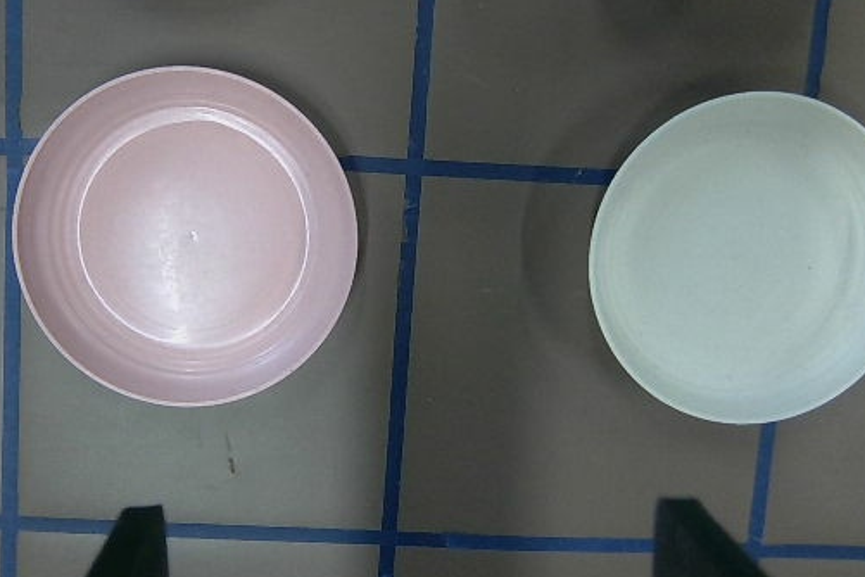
For the pink plate located at [187, 221], the stationary target, which direction must the cream-white plate located at [739, 268] be moved horizontally in the image?
A: left
B: right
Answer:
A
Does the pink plate located at [187, 221] measure more than 50 centimetres in width?
A: No
B: Yes
Answer:
A
